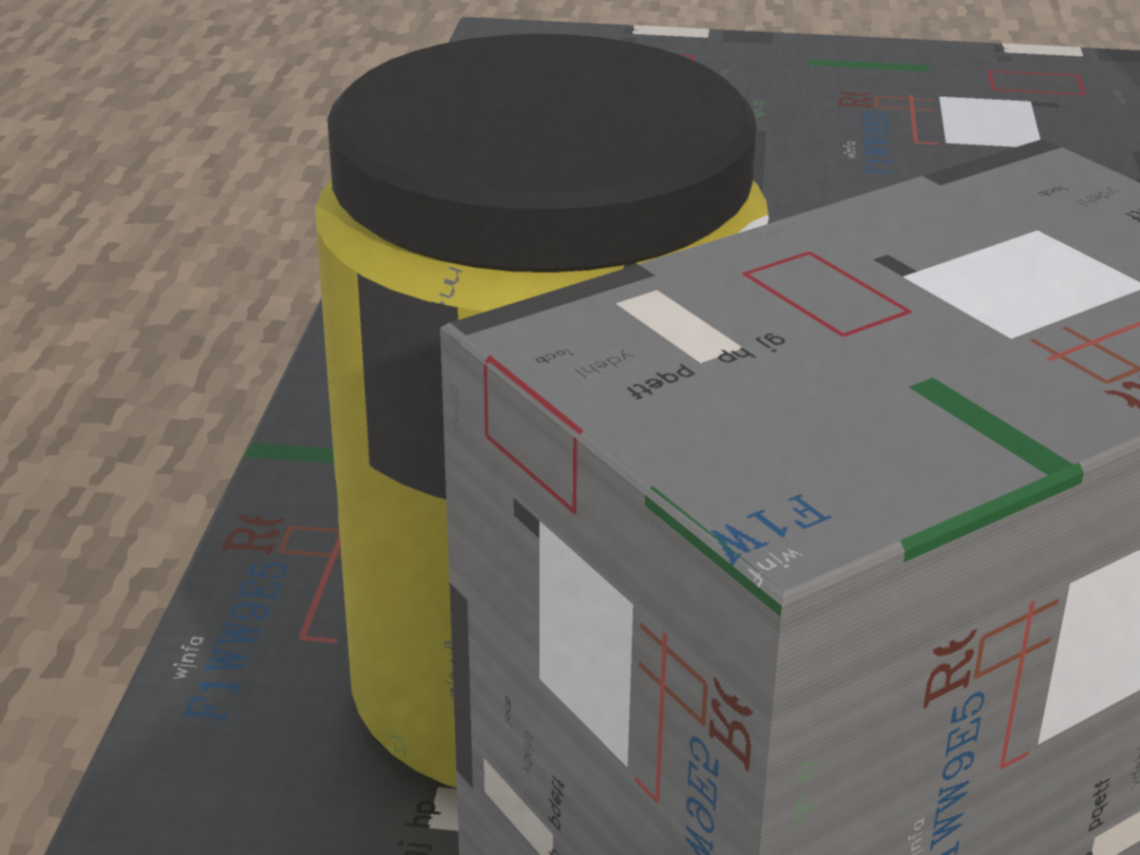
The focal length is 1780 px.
pixel (745, 253) depth value:
8.5 inches
pixel (314, 182) depth from viewpoint:
112.3 inches
lens-to-pixel (536, 732) distance:
8.4 inches
pixel (314, 182) distance from pixel (611, 34):
84.9 inches
more remote of pixel (912, 174) and pixel (25, 718):
pixel (25, 718)
depth at pixel (611, 34):
29.6 inches
estimated 3D distance, pixel (912, 174) to pixel (25, 718):
54.5 inches
